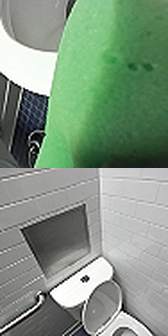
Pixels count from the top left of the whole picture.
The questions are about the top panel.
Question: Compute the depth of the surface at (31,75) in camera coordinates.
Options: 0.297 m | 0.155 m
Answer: 0.297 m

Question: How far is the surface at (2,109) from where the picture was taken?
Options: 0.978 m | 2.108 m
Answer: 0.978 m

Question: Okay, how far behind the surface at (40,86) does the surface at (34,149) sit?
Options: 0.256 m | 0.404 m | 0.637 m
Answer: 0.256 m

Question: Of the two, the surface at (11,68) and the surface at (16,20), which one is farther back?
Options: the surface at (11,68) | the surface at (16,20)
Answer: the surface at (16,20)

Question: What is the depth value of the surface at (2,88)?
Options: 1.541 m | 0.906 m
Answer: 0.906 m

